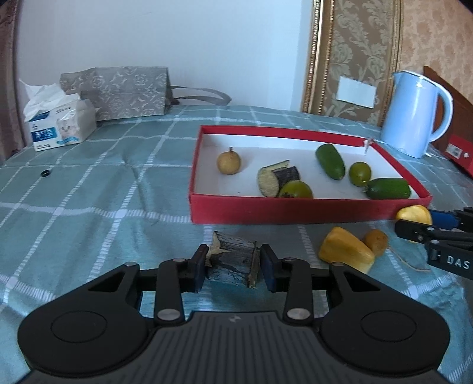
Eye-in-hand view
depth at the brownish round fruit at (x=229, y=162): 0.26m
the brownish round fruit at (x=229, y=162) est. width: 0.03m
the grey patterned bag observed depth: 0.42m
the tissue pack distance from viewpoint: 0.31m
